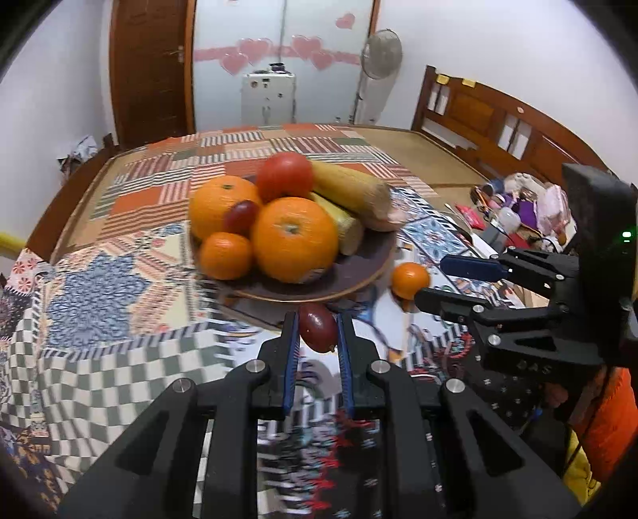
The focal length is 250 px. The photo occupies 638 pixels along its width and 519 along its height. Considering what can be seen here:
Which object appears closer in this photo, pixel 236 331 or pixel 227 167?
pixel 236 331

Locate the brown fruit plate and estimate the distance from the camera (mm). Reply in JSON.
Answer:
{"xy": [359, 267], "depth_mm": 198}

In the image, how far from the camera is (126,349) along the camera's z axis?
0.135 meters

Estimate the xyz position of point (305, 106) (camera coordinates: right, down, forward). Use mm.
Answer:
(-128, -1302, 1836)

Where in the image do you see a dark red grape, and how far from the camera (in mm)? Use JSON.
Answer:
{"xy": [318, 327], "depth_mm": 112}

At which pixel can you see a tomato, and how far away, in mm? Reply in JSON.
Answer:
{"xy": [284, 175], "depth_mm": 182}

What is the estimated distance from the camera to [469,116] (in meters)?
1.048

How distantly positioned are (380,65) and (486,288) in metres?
1.786

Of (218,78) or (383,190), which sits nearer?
(383,190)

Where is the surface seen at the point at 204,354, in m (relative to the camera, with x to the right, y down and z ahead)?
(-0.080, 0.067, 0.147)

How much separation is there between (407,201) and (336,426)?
0.292m

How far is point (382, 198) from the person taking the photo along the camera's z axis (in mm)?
191

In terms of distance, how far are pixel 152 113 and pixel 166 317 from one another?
2.665 metres

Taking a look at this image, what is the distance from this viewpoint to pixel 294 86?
1.397 metres

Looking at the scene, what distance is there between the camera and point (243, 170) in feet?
2.394

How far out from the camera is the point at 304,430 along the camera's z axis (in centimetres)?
11.8

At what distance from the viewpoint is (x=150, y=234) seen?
227mm

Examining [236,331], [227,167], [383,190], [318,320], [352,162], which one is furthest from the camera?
[352,162]

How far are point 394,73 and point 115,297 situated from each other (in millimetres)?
2117

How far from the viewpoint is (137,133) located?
177.3 centimetres
